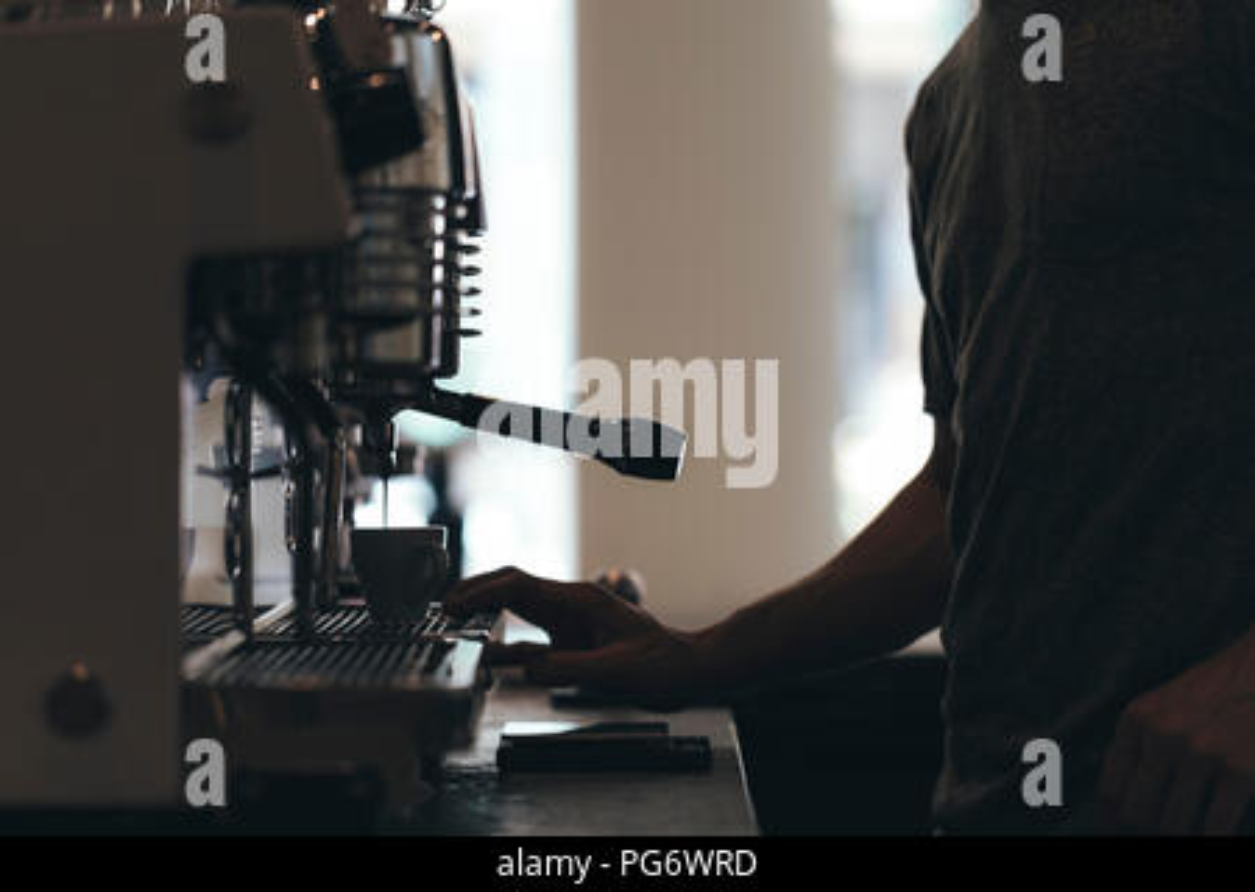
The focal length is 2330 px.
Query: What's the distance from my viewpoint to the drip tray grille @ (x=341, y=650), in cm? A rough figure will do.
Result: The camera is 139cm from the drip tray grille @ (x=341, y=650).
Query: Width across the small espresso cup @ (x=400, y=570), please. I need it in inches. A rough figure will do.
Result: Approximately 3in.
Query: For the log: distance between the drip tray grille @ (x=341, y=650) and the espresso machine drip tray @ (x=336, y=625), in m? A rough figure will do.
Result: Around 0.12m, point to point.
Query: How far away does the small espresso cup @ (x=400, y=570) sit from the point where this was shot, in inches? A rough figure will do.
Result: Depth: 62in.
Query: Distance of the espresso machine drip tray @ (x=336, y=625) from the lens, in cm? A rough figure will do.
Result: Somewhere near 151cm.
